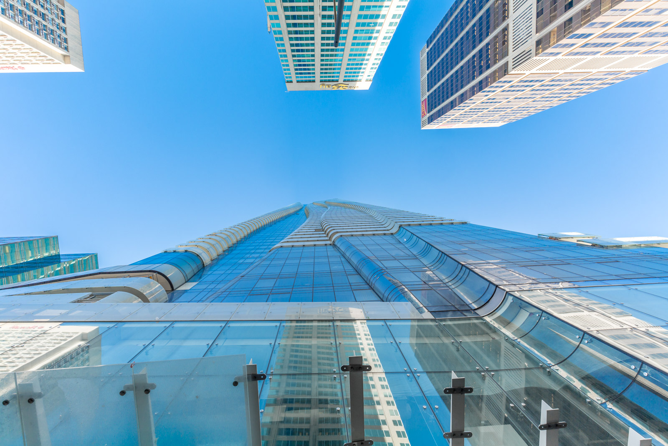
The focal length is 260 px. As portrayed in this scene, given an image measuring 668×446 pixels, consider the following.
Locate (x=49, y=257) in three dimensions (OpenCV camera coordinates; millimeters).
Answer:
(-52319, 6363, 48375)

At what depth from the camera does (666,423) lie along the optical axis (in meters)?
5.03

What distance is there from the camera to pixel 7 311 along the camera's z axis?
956 centimetres

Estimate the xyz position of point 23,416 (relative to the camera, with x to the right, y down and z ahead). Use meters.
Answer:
(-5.38, 3.35, 4.56)

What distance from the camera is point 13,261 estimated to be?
41906mm

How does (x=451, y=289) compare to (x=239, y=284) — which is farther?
(x=239, y=284)

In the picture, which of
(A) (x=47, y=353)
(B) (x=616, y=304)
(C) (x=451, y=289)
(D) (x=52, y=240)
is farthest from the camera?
(D) (x=52, y=240)

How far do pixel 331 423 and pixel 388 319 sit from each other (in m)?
3.89

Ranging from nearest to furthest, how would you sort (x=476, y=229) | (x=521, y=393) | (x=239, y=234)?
(x=521, y=393) < (x=476, y=229) < (x=239, y=234)

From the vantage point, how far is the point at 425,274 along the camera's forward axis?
15172 mm

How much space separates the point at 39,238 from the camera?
158 ft

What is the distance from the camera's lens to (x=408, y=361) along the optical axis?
6.76m

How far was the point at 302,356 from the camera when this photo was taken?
6547 millimetres

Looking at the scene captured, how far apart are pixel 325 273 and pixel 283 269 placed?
323 centimetres

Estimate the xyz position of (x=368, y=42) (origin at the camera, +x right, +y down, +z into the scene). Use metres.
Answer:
(8.03, -41.52, 60.66)

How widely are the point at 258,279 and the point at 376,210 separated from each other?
38.1m

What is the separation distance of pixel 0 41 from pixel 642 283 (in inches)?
4316

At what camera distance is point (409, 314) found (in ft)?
30.4

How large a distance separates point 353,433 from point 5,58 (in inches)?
4383

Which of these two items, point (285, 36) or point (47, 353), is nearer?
point (47, 353)

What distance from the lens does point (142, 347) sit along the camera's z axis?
24.5ft

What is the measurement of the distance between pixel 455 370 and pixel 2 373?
881 centimetres

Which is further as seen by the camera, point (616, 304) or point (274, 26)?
point (274, 26)
